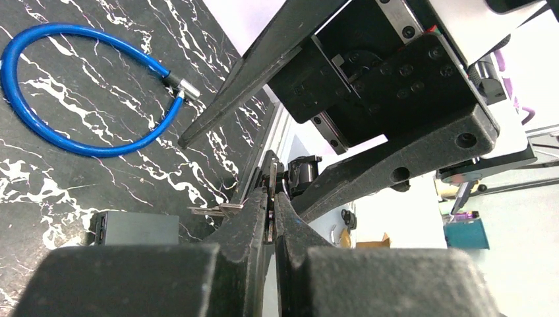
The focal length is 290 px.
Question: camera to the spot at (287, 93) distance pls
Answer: Close to 17.4cm.

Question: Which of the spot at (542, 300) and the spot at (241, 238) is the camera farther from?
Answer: The spot at (542, 300) is the farther one.

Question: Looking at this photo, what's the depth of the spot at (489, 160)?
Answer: About 40.0cm.

